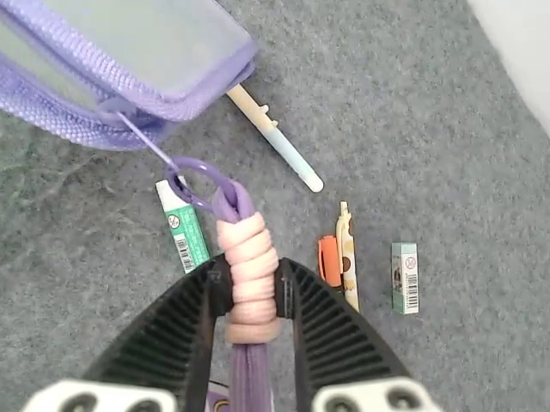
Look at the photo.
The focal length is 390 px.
I'm wondering how far the pale pen seen at (276, 141) is from the glue stick seen at (181, 227). In inches, please.
Answer: 3.8
I'm wondering how far the patterned pen seen at (344, 257) is from the spot at pixel (115, 167). In inches, please.
Answer: 7.3
I'm wondering how far the spot at pixel (213, 145) is from the small green box seen at (406, 275). In inches, please.
Answer: 7.5
I'm wondering how far the spot at pixel (304, 208) is from the spot at pixel (194, 357). In inches, please.
Answer: 9.1
I'm wondering how far the spot at pixel (211, 233) is from the spot at pixel (187, 257). In inches, please.
Answer: 1.2
Is the spot at pixel (194, 357) further away from the camera than the patterned pen seen at (344, 257)? Yes or no?
Answer: no
Judging by depth only, is the glue stick seen at (181, 227) nearer to the viewer than the small green box seen at (406, 275)? Yes or no?
Answer: yes
